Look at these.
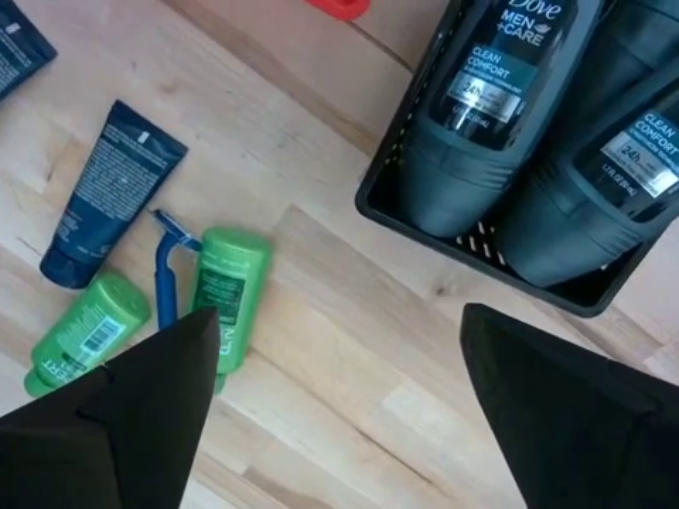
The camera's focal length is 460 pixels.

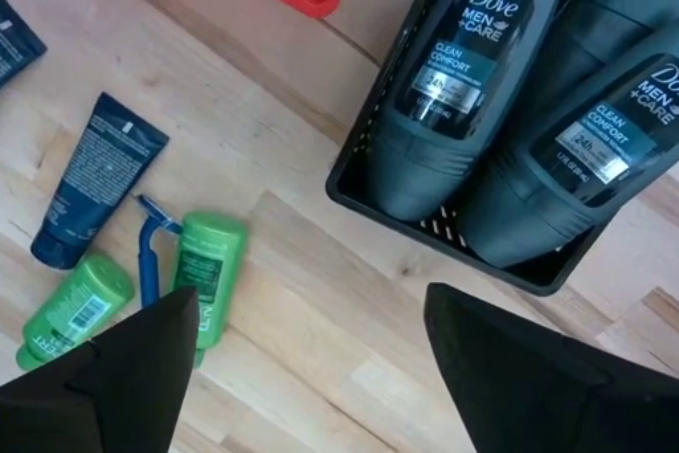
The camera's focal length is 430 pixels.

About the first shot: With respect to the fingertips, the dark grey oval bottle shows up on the right side of the frame.
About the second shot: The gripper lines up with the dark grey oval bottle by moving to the right.
